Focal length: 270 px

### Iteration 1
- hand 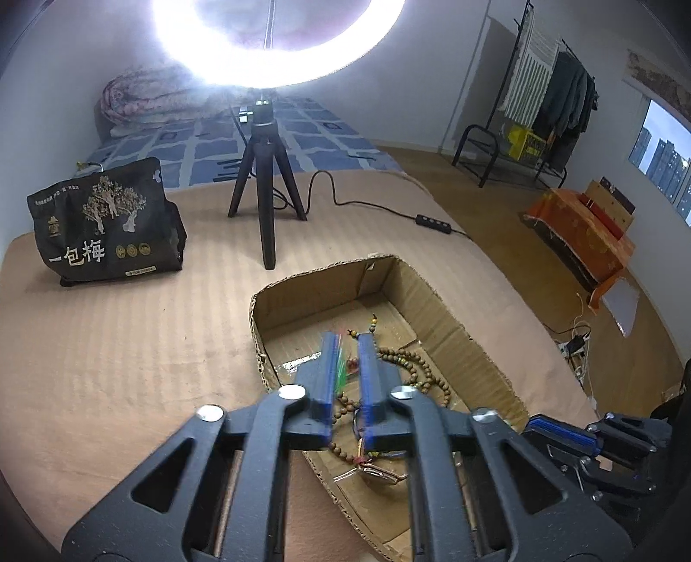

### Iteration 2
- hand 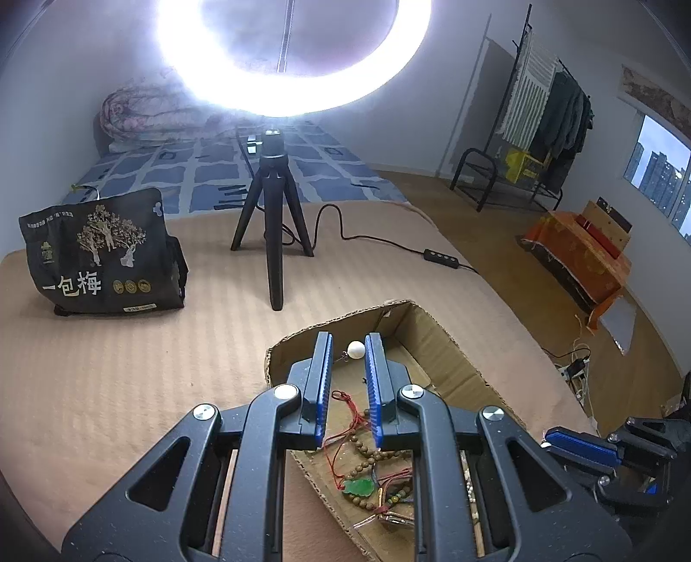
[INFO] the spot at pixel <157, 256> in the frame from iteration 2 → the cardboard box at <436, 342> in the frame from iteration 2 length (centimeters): 30.9
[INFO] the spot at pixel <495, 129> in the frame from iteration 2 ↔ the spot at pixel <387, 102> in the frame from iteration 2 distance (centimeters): 77.4
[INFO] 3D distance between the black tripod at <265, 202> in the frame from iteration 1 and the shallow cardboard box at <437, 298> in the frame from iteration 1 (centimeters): 22.3
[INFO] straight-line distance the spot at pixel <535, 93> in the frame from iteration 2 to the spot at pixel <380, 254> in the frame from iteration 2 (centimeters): 202.6
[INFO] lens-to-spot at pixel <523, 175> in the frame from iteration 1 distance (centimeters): 230.1
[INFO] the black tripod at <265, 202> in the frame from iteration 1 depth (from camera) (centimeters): 30.4
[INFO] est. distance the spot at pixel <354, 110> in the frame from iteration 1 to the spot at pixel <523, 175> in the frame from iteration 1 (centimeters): 204.5
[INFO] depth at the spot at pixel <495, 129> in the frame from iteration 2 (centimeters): 144.1
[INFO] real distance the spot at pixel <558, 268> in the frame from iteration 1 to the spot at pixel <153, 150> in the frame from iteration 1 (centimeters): 188.2
